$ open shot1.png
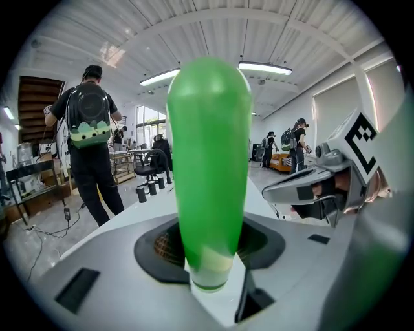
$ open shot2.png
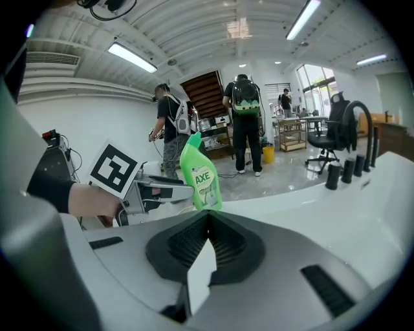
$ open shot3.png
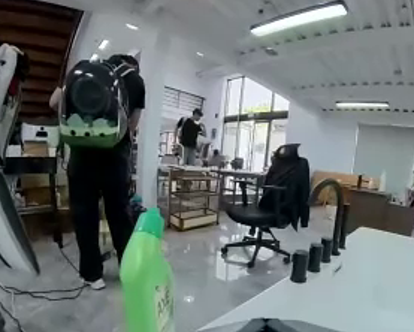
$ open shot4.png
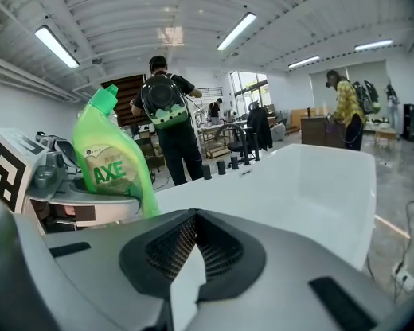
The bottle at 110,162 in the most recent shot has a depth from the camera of 0.4 feet.
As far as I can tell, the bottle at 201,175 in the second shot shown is 0.8 feet from the camera.
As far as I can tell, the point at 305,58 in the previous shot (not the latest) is 11.5 feet from the camera.
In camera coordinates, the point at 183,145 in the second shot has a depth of 3.6 feet.
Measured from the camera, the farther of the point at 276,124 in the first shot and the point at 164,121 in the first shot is the point at 164,121 in the first shot.
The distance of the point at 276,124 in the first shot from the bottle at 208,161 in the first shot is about 16.4 feet.
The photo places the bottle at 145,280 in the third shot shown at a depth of 0.7 feet.
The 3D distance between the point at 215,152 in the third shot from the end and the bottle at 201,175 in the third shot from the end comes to 8.4 feet.
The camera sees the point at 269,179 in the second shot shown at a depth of 4.1 feet.
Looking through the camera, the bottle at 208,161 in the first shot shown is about 0.2 feet away.
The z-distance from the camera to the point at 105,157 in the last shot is 0.4 feet.
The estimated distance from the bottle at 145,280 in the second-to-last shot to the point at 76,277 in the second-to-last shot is 5.5 feet.
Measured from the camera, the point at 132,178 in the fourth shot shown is 0.4 feet away.
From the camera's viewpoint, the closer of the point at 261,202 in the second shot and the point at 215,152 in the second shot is the point at 261,202 in the second shot.
